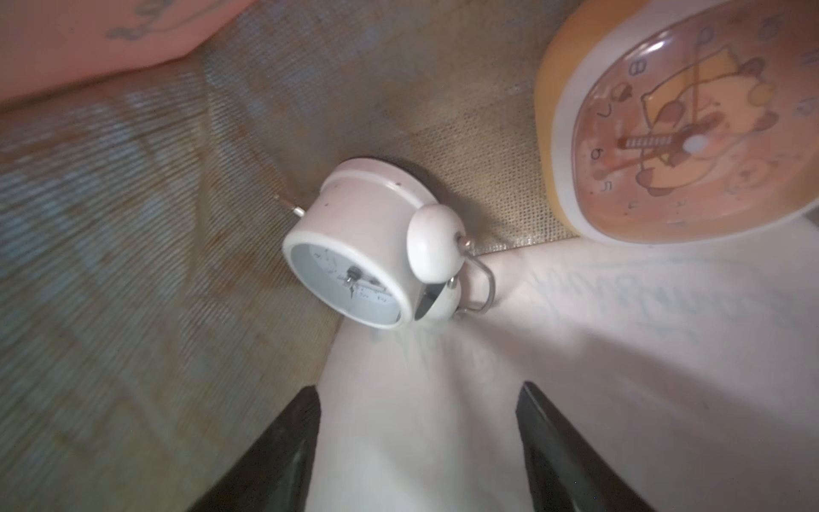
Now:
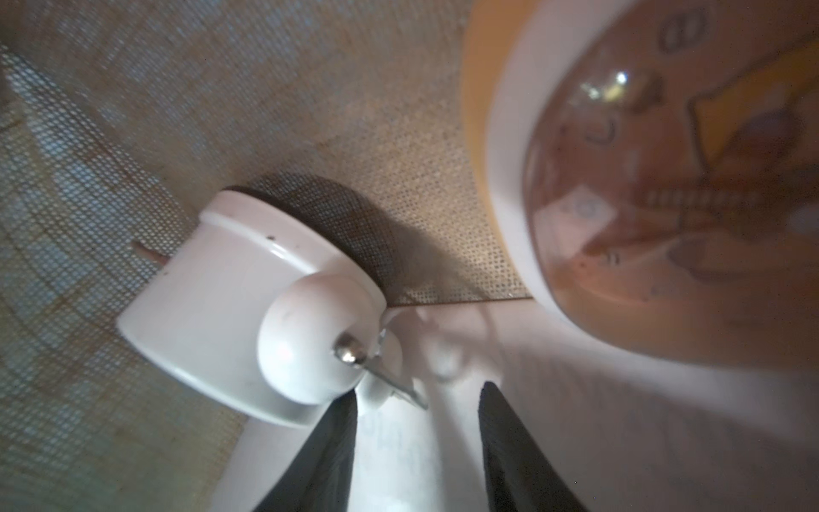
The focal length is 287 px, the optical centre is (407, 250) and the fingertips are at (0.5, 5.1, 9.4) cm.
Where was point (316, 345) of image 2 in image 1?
[443, 238]
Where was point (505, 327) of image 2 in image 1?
[534, 258]
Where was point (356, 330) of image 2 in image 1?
[463, 234]
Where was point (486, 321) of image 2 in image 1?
[519, 257]
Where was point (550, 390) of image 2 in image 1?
[569, 293]
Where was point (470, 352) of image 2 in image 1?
[509, 279]
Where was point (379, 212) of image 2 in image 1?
[442, 185]
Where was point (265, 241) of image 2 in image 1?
[394, 186]
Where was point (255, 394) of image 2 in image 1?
[398, 274]
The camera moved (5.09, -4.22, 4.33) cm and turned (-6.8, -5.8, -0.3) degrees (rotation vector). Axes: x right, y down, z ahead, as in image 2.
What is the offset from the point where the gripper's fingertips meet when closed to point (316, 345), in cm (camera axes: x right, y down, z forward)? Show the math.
Same point in image 1: (443, 238)
Lens distortion: small
Corrected for the turn = (443, 238) rotated by (6.8, 5.8, 0.3) degrees = (474, 203)
Disparity in x = 474 − 316 = 158 px
Pixels from centre = 474 − 407 = 67 px
Depth = (focal length × move right − pixels from centre × move ahead) / disparity = (287 × 5.09 − 67 × 4.33) / 158 = (1460.83 − 290.11) / 158 = 1170.72 / 158 = 7.4 cm
Right of the camera ≈ -2.4 cm
Down from the camera ≈ 2.3 cm
From the fingertips = (right, down, depth) − fingertips = (-2.4, 2.3, 7.4) − (0.5, 5.1, 9.4) = (-2.9, -2.8, -2.0) cm
Between the fingers? no
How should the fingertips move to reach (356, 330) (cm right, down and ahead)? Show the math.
Same point in image 1: (463, 234)
Lens distortion: small
Corrected for the turn = (463, 234) rotated by (6.8, 5.8, 0.3) degrees = (495, 199)
Disparity in x = 495 − 356 = 139 px
Pixels from centre = 495 − 407 = 88 px
Depth = (focal length × move right − pixels from centre × move ahead) / disparity = (287 × 5.09 − 88 × 4.33) / 139 = (1460.83 − 381.04) / 139 = 1079.79 / 139 = 7.8 cm
Right of the camera ≈ -1.4 cm
Down from the camera ≈ 2.0 cm
From the fingertips = (right, down, depth) − fingertips = (-1.4, 2.0, 7.8) − (0.5, 5.1, 9.4) = (-1.9, -3.1, -1.6) cm
Between the fingers? no
